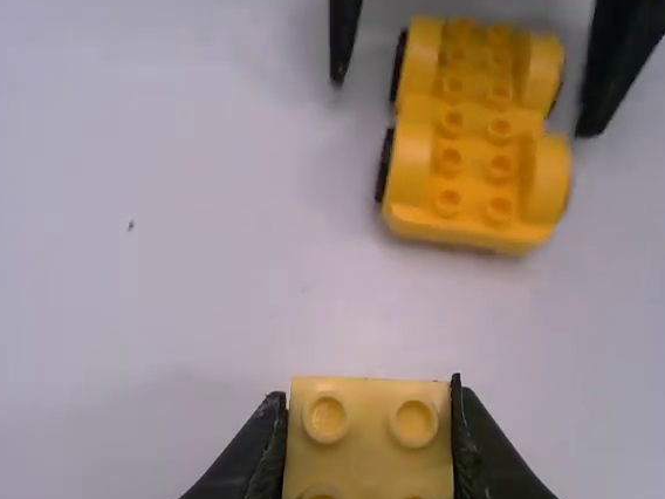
Distance, the yellow block @ (369, 421) to pixel (45, 237) in inches? 5.1 inches.
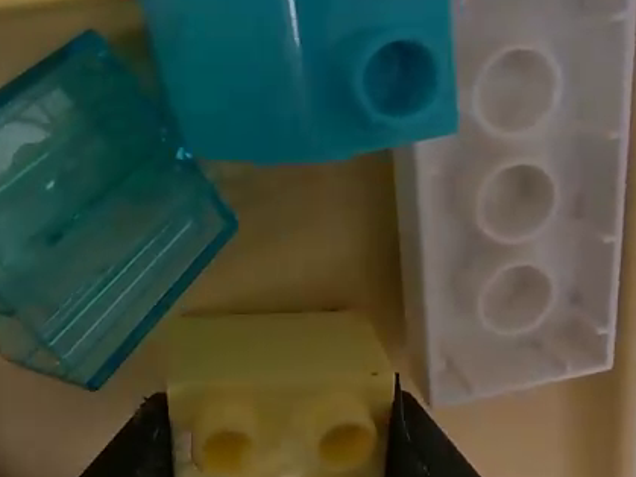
Distance, pixel (110, 316) to the small studded block @ (278, 356) in inches? 1.1 inches.
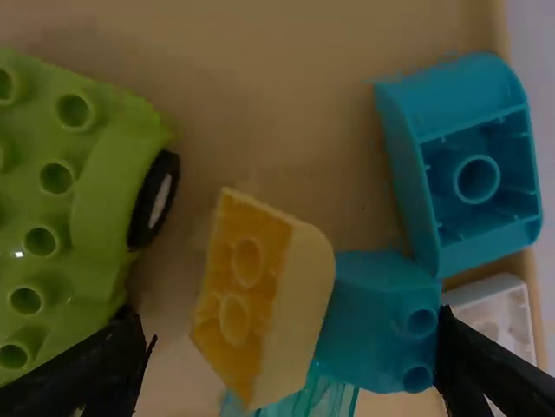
Distance, the teal block @ (379, 326) to pixel (255, 77) in inches? 3.1 inches.
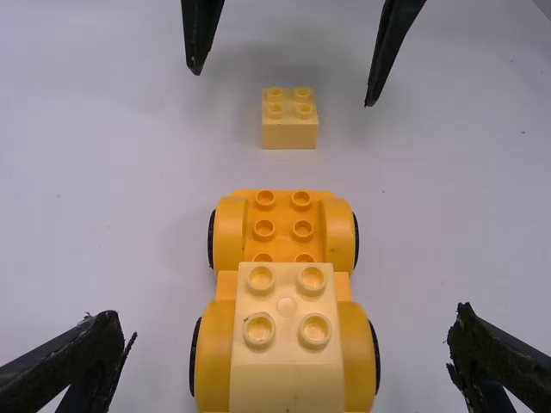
Distance, the pale yellow block @ (287, 379) to pixel (458, 378) in inches? 1.8 inches.
